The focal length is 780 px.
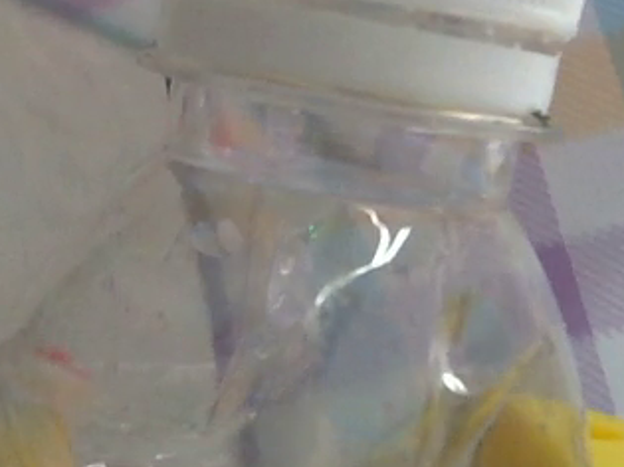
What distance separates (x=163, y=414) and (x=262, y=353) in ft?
0.035

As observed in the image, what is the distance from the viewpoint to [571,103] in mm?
738

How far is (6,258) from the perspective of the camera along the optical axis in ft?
1.776

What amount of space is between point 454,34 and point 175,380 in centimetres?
4.4

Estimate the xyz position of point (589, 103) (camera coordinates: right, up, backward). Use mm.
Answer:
(258, 122, -731)

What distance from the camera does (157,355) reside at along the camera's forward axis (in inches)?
2.98

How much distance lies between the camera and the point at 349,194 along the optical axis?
81 millimetres

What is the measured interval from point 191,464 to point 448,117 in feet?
0.139

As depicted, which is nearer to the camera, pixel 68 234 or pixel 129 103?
pixel 68 234

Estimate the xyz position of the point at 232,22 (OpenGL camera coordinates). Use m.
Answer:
(-0.008, 0.022, -0.080)

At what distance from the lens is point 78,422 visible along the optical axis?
0.243 ft

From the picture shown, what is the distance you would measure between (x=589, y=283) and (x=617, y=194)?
3.33 inches

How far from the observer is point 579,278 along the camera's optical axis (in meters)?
0.731

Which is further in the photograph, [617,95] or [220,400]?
[617,95]

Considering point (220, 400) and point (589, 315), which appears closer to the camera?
point (220, 400)

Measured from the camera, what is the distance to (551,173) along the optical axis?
2.442 ft

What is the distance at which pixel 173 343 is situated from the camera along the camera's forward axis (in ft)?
0.250

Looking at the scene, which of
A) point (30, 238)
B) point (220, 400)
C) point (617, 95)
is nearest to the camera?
point (220, 400)

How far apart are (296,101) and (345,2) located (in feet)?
0.037

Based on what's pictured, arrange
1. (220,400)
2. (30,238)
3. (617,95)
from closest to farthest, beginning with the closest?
(220,400) < (30,238) < (617,95)

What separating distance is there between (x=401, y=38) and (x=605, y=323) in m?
0.699

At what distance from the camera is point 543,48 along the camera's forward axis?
0.275 feet

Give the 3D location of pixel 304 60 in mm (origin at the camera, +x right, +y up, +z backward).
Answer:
(-1, 18, -78)
